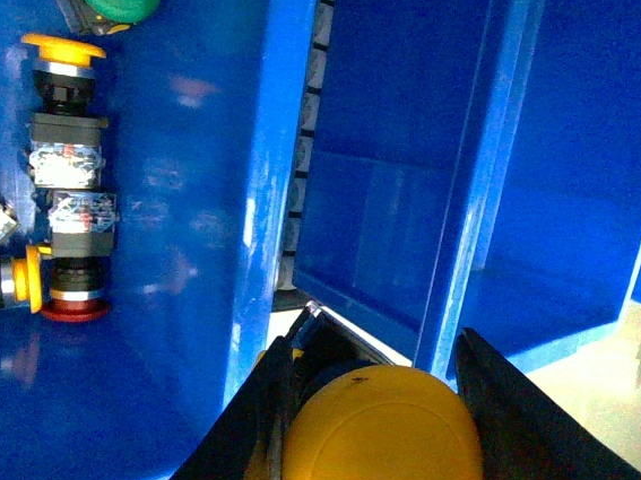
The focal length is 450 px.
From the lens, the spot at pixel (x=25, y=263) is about 9.9 inches away.
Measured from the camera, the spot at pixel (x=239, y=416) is 2.8 inches away.
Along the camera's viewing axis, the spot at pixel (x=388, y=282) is 12.5 inches out.
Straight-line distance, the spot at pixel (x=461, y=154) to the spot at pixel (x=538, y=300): 11.9 inches.
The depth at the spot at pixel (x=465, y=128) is 9.9 inches.
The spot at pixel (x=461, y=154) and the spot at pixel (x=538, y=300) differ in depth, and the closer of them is the spot at pixel (x=461, y=154).
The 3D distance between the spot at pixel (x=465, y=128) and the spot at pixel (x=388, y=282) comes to 4.7 inches.
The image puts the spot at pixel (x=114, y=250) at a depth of 11.3 inches.
